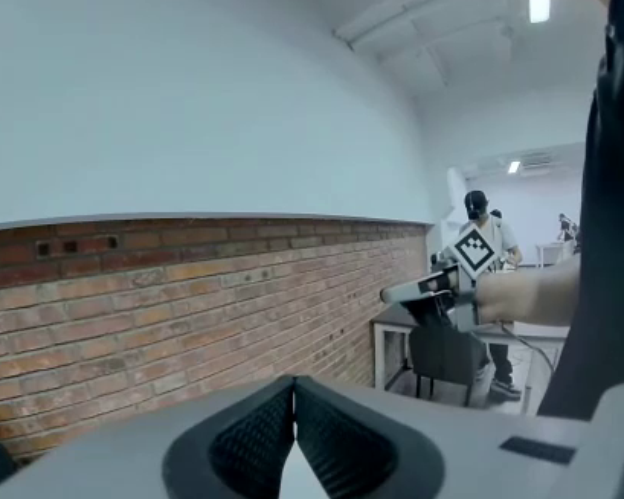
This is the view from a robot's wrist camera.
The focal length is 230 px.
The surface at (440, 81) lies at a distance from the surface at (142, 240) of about 342.7 cm.
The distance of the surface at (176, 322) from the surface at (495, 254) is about 82.1 cm.
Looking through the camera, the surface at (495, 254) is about 32.0 cm away.
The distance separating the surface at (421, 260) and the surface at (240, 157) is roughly 242.1 cm.
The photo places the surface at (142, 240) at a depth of 58.5 cm.
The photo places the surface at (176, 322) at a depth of 63.8 cm.
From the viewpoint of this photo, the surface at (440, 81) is 236.8 cm away.
